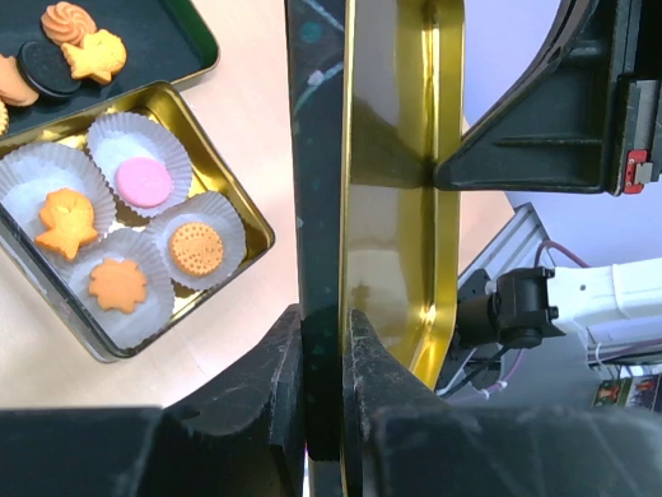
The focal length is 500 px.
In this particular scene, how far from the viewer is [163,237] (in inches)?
16.74

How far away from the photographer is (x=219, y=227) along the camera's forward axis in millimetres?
457

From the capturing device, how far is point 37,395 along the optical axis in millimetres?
356

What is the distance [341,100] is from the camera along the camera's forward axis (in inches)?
3.81

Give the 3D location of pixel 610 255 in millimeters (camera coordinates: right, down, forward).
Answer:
(463, 12, 805)

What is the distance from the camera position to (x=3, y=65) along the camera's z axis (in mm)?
378

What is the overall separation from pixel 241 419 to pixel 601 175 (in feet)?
0.721

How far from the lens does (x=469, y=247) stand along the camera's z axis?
738 mm

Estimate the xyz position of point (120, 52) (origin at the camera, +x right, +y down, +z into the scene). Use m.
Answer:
(-0.183, -0.170, 0.441)

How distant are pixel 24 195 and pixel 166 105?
13.6 cm

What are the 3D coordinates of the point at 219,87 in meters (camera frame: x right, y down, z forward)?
(-0.116, -0.168, 0.526)

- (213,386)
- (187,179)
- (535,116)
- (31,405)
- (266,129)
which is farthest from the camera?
(266,129)

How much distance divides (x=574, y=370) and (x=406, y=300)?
72.6 cm

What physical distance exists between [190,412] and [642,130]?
8.77 inches

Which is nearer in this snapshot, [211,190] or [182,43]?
[211,190]

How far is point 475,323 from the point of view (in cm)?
61.4

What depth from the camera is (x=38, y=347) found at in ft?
1.195

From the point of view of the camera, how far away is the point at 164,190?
1.437 feet

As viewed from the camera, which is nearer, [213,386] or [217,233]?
[213,386]

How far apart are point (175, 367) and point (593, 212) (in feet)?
2.254

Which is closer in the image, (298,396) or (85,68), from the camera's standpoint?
(298,396)

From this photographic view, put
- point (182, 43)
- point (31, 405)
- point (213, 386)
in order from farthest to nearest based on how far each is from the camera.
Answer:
point (182, 43), point (31, 405), point (213, 386)

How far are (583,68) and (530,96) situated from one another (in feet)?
0.083
